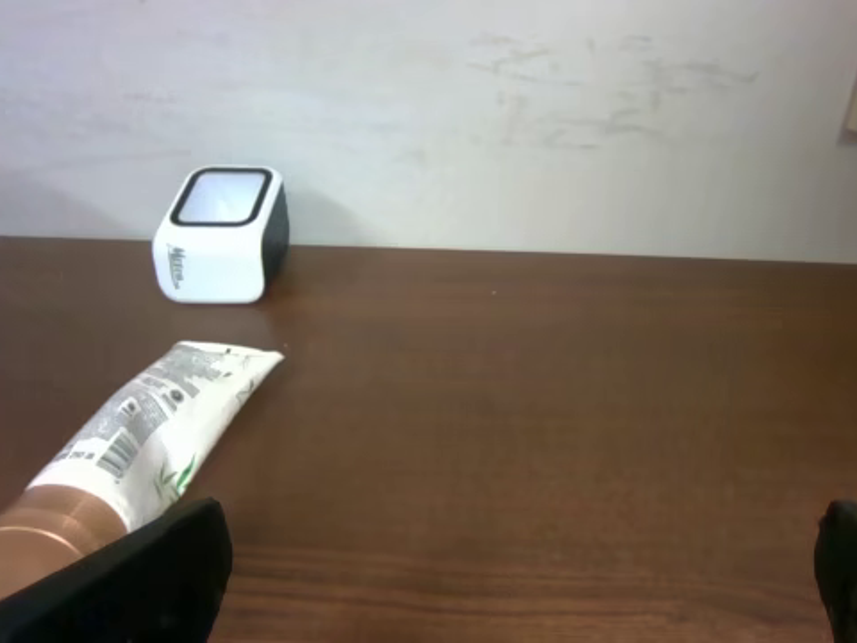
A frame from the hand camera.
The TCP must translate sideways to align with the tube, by 18.0 cm to the left.
